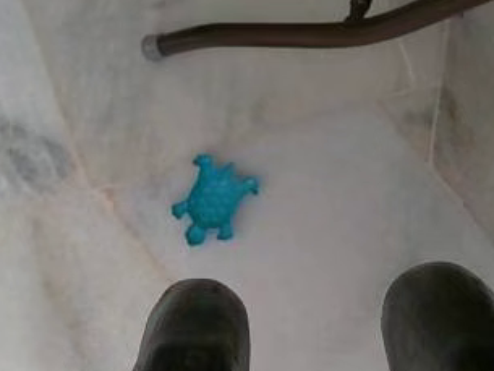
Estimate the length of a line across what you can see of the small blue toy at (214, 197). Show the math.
True span ≈ 9.1 cm
Edges: (192, 244), (231, 164)
Apparent span = √((231 - 192)² + (244 - 164)²) = 89 px
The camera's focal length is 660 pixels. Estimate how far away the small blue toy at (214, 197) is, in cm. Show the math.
Distance = focal length · true span / apparent span = 660 · 9.1 / 89 = 67.5 cm
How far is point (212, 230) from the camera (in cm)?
66.8
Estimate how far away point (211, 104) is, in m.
0.69
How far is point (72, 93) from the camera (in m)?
0.68
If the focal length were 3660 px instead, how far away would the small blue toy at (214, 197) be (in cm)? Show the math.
Distance = focal length · true span / apparent span = 3660 · 9.1 / 89 = 374.2 cm
